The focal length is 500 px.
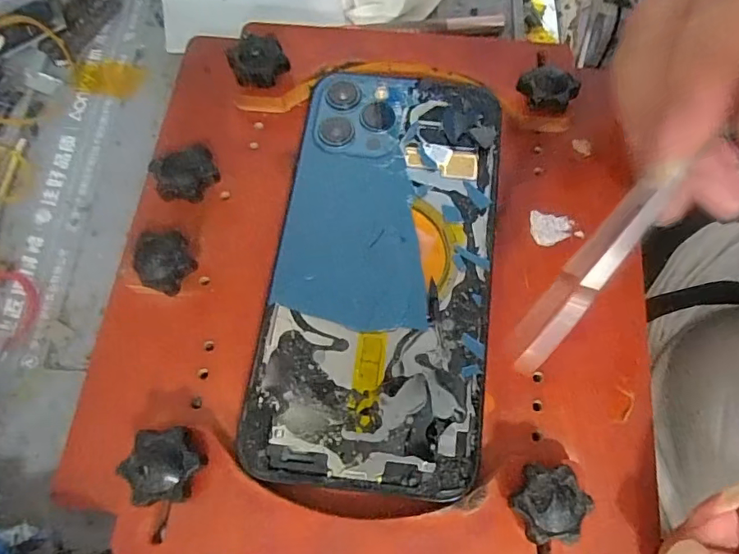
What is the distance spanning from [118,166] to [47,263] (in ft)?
0.162

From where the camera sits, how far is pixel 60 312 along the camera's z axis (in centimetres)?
19.9

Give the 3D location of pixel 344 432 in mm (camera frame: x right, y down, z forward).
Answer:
(-8, 51, 161)

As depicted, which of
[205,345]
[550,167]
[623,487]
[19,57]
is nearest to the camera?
[623,487]

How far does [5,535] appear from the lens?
168 mm

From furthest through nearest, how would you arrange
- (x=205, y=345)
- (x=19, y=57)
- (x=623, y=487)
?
1. (x=19, y=57)
2. (x=205, y=345)
3. (x=623, y=487)

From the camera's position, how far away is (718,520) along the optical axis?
131 millimetres

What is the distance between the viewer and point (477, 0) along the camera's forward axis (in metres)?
0.252

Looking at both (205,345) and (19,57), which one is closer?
(205,345)

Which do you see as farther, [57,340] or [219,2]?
[219,2]

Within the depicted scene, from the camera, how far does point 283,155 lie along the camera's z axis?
0.688 feet

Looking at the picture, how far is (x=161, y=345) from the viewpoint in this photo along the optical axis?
0.183 metres

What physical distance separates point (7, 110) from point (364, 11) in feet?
0.527

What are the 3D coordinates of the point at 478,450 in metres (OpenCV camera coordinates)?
(0.035, 0.056, 0.155)

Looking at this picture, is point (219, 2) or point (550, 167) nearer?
point (550, 167)

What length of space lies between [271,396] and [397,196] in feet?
0.283

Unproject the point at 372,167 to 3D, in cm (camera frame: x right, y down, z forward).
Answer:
(0.2, -4.2, 19.7)

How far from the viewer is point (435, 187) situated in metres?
0.192

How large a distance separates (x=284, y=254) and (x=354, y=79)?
3.28 inches

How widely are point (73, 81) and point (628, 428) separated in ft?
0.890

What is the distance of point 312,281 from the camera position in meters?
0.180

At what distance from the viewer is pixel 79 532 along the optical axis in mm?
169
